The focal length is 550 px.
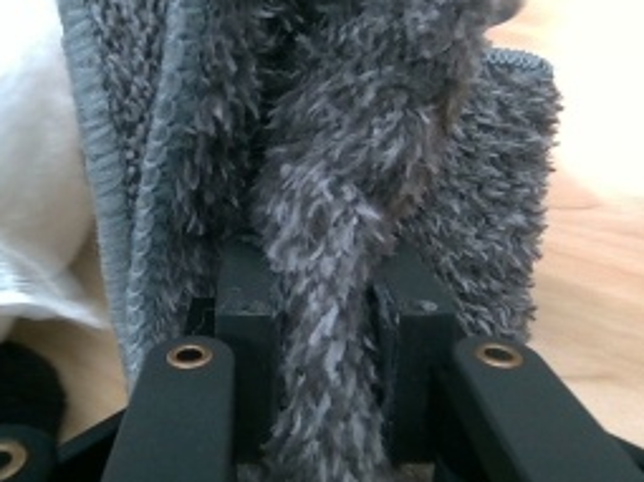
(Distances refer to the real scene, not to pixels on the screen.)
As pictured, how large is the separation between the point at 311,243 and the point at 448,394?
0.028m

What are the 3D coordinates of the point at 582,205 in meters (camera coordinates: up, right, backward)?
(0.013, 0.094, -0.209)

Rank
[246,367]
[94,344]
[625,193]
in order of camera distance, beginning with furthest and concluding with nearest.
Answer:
[625,193], [94,344], [246,367]

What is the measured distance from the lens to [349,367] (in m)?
0.077

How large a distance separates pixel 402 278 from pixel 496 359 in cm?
1.7

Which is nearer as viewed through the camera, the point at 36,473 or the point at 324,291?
the point at 36,473

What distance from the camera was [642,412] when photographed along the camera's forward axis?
0.557 ft

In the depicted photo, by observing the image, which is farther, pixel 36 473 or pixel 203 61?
pixel 203 61

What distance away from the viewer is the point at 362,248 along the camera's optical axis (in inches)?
3.31

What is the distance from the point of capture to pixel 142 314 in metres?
0.090

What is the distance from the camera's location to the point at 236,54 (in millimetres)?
83

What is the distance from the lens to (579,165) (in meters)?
0.219

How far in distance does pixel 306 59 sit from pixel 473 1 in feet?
0.086

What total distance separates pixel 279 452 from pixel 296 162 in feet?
0.143

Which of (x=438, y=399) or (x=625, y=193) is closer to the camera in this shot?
(x=438, y=399)

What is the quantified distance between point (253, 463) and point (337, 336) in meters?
0.021

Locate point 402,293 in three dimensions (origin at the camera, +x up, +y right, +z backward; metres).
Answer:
(-0.008, 0.011, -0.080)

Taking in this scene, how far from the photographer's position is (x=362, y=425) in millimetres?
76

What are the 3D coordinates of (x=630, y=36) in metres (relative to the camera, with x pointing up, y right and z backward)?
(0.090, 0.135, -0.254)

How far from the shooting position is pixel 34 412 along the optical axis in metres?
0.164

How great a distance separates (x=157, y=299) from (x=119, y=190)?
0.019 meters

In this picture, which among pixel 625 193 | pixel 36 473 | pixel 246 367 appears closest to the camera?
pixel 36 473

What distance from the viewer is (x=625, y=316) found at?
186 millimetres
